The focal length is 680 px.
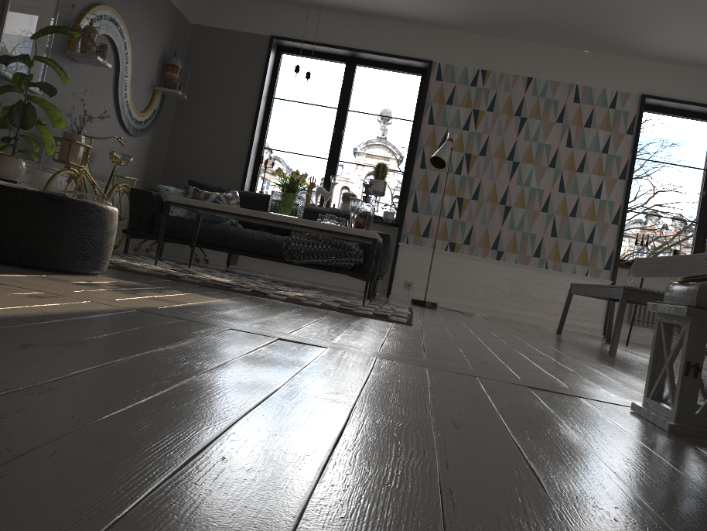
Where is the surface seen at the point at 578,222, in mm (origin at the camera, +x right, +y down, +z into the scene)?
(2406, -458, 7242)

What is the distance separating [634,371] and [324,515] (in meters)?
3.11

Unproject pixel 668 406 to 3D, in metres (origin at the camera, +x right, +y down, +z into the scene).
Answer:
(0.85, 0.38, 1.85)

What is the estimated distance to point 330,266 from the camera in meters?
5.79

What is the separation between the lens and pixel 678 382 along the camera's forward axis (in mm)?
1770

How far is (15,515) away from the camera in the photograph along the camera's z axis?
621mm

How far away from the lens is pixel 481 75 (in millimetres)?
7356

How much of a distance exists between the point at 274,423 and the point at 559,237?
6.59 m

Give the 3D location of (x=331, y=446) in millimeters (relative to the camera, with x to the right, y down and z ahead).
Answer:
(-33, 271, 1046)

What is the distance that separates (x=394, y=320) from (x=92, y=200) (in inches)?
65.8

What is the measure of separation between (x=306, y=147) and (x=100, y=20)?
33.9 meters

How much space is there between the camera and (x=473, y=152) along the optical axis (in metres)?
7.35

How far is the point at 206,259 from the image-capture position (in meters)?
7.47

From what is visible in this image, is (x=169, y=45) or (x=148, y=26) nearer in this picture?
(x=148, y=26)

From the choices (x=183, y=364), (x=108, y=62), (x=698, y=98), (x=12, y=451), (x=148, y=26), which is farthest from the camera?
(x=698, y=98)

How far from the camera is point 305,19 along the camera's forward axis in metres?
7.54

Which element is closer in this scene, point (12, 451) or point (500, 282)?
point (12, 451)

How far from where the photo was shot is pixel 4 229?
2915 millimetres

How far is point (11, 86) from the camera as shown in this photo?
4.54 m

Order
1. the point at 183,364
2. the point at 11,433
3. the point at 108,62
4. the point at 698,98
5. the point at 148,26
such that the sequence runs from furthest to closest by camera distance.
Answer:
1. the point at 698,98
2. the point at 148,26
3. the point at 108,62
4. the point at 183,364
5. the point at 11,433

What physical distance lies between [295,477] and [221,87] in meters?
7.25

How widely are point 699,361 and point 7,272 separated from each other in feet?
7.93

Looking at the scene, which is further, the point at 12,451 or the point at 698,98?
the point at 698,98
